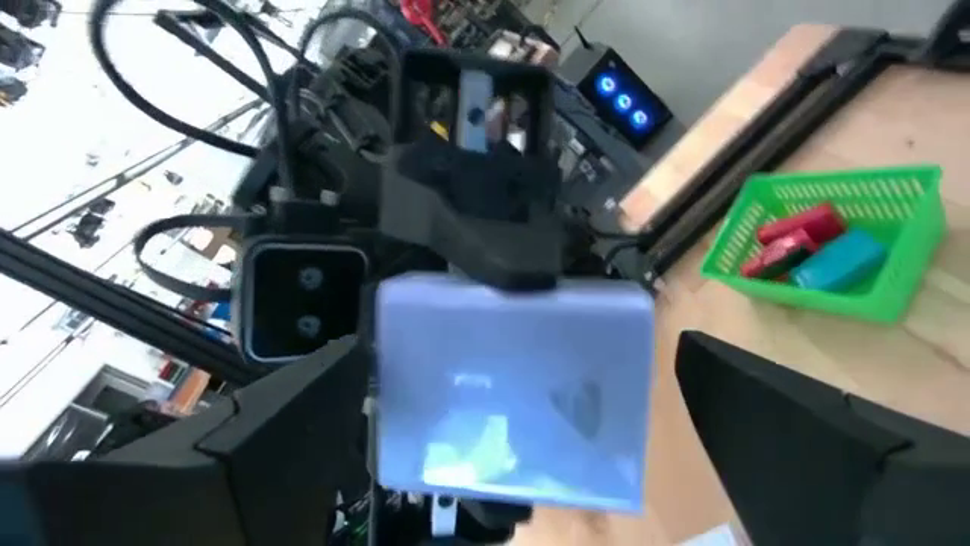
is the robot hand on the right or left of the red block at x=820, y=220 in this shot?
left
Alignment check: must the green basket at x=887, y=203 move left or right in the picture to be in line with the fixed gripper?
left
